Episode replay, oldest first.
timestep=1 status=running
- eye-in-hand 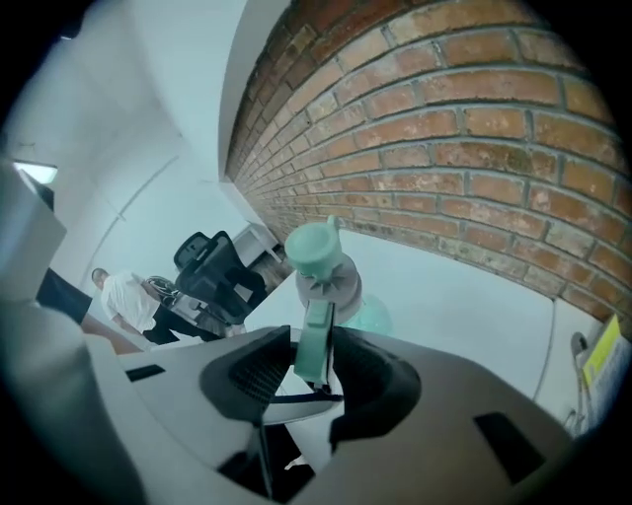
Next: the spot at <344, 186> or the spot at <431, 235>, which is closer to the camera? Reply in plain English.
That would be the spot at <431, 235>.

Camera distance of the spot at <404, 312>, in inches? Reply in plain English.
I'd estimate 12.6 inches.

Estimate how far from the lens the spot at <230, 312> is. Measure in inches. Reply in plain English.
Depth: 41.4 inches.

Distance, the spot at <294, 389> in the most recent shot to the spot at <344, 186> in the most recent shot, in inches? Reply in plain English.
Somewhere around 24.3 inches.

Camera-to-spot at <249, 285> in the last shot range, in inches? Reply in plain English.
About 46.2 inches from the camera.

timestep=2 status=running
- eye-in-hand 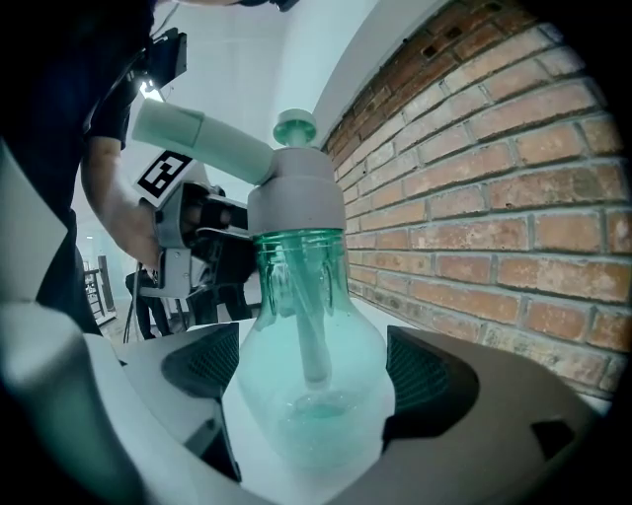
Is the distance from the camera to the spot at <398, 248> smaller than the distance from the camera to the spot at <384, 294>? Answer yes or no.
yes

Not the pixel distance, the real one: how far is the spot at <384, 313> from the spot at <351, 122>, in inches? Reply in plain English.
Around 26.0 inches.

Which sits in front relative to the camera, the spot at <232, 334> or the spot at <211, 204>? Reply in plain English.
That would be the spot at <232, 334>.

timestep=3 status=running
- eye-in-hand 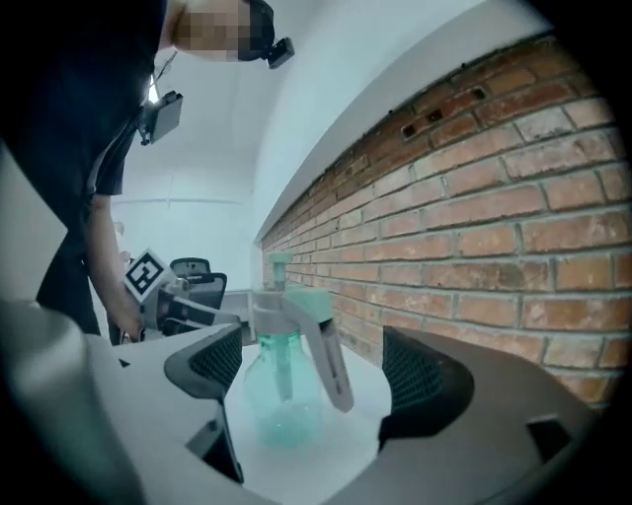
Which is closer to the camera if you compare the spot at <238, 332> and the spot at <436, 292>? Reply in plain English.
The spot at <238, 332>, I think.

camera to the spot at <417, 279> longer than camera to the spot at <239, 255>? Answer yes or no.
no

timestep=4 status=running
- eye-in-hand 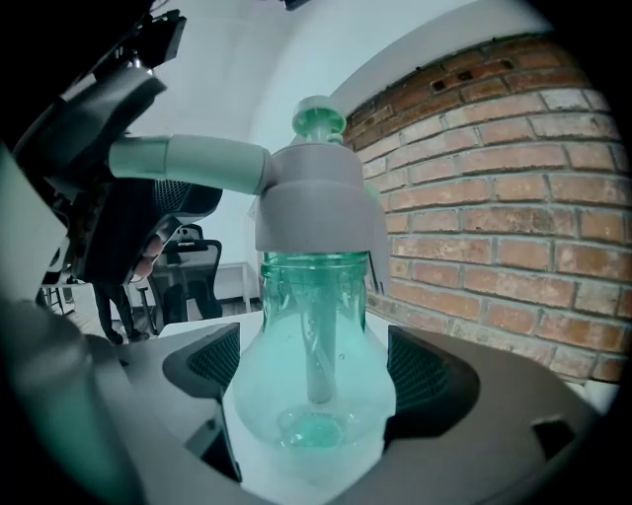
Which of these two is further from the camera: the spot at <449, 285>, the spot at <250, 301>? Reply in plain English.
The spot at <250, 301> is farther.

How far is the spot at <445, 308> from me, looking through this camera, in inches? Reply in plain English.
Maybe 9.9 inches.

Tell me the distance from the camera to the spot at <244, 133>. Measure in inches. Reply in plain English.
Close to 77.8 inches.

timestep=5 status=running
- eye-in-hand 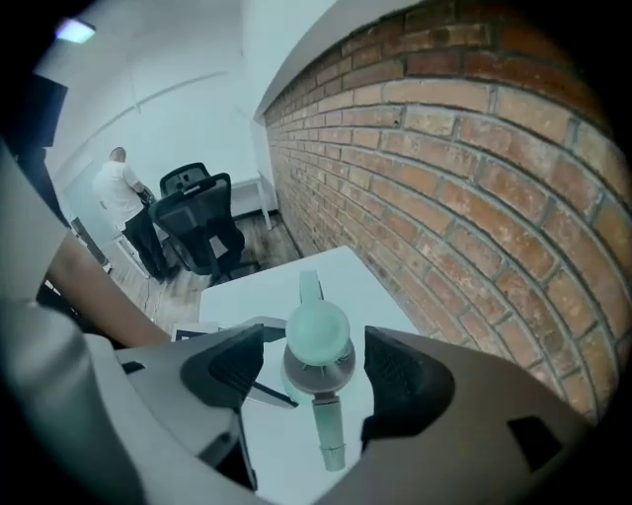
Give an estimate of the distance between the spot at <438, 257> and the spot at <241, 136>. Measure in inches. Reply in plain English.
~90.0 inches

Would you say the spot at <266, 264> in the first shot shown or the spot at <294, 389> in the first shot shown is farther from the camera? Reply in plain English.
Looks like the spot at <266, 264> in the first shot shown.

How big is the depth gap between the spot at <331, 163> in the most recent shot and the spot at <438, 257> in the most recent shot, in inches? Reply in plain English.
Close to 10.8 inches.

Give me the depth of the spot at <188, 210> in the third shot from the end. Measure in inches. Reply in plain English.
Estimated at 74.7 inches.

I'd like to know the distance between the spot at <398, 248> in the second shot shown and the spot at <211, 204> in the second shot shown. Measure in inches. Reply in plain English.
Close to 15.2 inches.

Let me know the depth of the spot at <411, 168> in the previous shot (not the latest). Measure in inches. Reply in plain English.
Approximately 11.8 inches.

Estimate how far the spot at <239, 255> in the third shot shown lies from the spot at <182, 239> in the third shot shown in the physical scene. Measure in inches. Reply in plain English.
The distance is about 37.0 inches.

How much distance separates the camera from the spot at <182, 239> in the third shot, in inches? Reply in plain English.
It's 72.2 inches away.

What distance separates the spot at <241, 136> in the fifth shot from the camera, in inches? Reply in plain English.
Maybe 58.8 inches.

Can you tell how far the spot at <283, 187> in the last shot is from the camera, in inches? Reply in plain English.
57.0 inches from the camera.

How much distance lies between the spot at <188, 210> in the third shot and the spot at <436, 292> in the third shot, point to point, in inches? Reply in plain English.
Around 112.6 inches, point to point.

